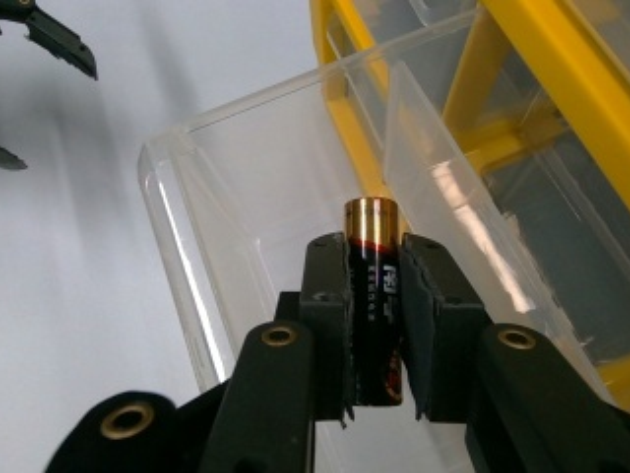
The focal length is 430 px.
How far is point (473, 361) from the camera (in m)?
0.073
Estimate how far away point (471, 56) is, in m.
0.138
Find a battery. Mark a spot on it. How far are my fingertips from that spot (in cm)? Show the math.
Where the fingertips would meet: at (364, 261), depth ≈ 11.2 cm
Battery: at (373, 231), depth ≈ 10.4 cm
Forward = object depth − fingertip depth = 10.4 − 11.2 = -0.8 cm
Right of the fingertips ≈ 0.1 cm
Down from the fingertips ≈ -0.8 cm
Distance = √(forward² + right² + down²) = √((-0.8)² + 0.1² + (-0.8)²) = 1.1 cm
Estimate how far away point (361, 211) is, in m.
0.107
